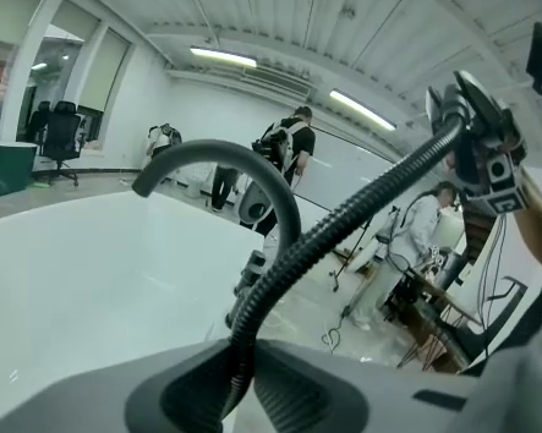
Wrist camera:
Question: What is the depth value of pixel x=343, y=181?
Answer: It's 2.125 m away.

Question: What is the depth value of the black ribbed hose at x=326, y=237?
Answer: It's 0.104 m away.

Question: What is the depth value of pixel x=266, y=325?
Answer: It's 1.061 m away.

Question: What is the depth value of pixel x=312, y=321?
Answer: It's 1.297 m away.

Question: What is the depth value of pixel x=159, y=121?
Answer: It's 3.519 m away.

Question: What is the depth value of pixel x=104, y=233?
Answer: It's 0.554 m away.

